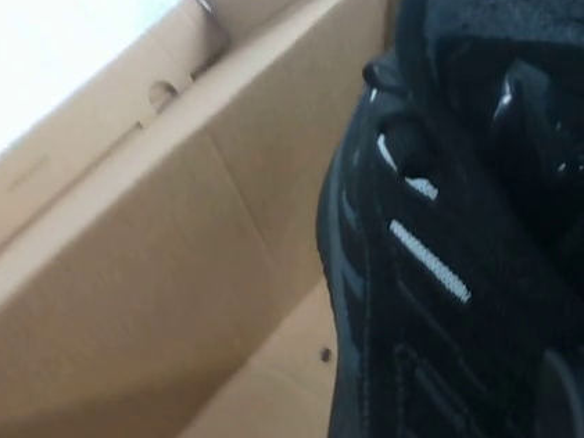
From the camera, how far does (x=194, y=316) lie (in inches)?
14.44

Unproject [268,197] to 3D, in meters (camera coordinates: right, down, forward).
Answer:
(-0.010, -0.010, 0.374)

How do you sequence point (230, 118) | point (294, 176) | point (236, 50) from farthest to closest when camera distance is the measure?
point (236, 50) > point (294, 176) > point (230, 118)

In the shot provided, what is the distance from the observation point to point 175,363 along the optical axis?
1.209 feet

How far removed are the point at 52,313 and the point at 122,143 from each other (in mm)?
213

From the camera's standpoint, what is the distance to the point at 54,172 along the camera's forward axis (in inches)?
19.64

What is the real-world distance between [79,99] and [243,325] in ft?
0.647

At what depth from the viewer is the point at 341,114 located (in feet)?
1.283

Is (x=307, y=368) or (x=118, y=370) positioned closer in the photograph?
(x=118, y=370)

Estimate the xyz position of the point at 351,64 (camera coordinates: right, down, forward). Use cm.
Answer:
(2.7, -7.0, 38.4)

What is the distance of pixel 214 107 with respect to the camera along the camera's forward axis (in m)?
0.339

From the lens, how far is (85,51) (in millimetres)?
526

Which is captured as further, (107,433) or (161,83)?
(161,83)

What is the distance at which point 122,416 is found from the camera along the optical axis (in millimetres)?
357

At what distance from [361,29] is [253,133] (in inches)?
2.89

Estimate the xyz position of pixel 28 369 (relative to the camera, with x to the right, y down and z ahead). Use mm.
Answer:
(-98, 56, 318)

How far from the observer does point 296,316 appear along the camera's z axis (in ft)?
1.348

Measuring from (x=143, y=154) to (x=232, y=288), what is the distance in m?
0.071

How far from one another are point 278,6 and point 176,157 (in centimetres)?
18.9

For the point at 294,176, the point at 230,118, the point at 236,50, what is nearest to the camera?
the point at 230,118

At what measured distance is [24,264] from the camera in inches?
13.16

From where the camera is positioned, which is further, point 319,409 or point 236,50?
point 236,50

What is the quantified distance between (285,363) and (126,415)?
7.7cm
